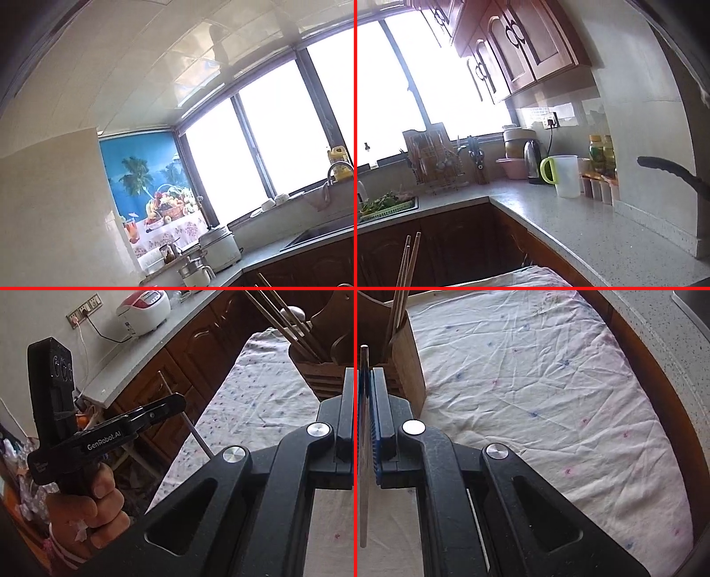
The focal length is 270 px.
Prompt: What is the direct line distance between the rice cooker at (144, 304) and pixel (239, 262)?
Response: approx. 33.2 inches

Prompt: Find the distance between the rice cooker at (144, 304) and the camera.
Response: approx. 40.7 inches

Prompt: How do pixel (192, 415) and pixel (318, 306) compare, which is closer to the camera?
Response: pixel (192, 415)

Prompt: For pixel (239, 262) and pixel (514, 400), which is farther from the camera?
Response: pixel (239, 262)

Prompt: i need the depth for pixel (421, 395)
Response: approx. 13.8 inches

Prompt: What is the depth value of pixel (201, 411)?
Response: approx. 41.7 inches

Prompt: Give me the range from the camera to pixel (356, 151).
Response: approx. 68.3 inches

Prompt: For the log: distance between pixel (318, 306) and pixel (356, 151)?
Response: approx. 44.8 inches

